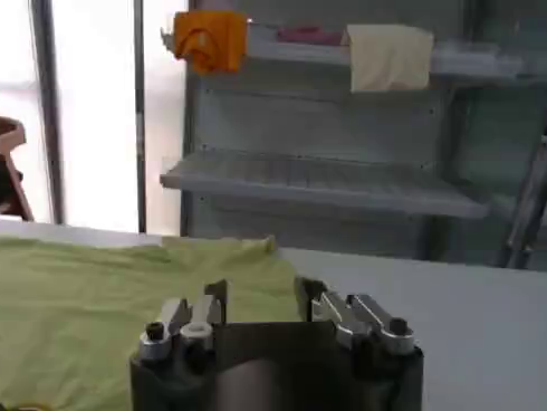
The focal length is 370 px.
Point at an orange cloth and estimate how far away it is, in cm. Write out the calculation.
Position in the image: (210, 31)
Edge pixels: (174, 42), (246, 42)
Span in pixels = 246 − 174 = 72 px
True span ≈ 18.1 cm
Distance = focal length × true span / span in pixels = 370 × 18.1 / 72 = 93.0 cm
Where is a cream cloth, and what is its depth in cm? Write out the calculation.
Position in the image: (391, 47)
Edge pixels: (351, 58), (430, 58)
Span in pixels = 430 − 351 = 79 px
True span ≈ 19.3 cm
Distance = focal length × true span / span in pixels = 370 × 19.3 / 79 = 90.4 cm
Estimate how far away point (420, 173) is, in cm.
126.8
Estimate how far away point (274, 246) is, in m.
0.488
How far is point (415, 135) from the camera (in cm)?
131.1
